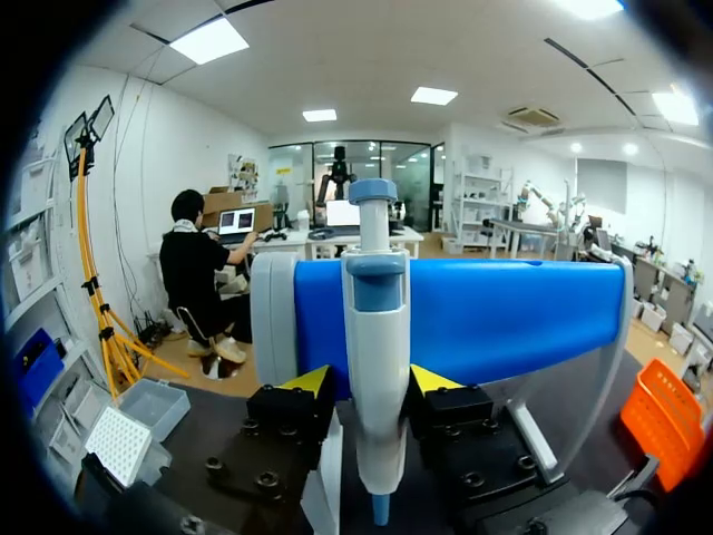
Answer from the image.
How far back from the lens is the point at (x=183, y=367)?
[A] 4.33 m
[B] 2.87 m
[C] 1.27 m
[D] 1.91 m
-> [C] 1.27 m
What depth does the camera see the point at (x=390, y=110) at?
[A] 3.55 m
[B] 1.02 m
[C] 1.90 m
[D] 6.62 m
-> [A] 3.55 m
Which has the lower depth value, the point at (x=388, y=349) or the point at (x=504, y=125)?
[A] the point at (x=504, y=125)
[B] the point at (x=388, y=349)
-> [B] the point at (x=388, y=349)
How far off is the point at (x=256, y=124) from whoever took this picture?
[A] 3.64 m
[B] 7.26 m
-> [A] 3.64 m
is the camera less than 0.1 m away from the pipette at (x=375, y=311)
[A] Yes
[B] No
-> [A] Yes
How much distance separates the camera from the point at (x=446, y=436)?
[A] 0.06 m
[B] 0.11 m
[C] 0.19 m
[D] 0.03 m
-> [A] 0.06 m
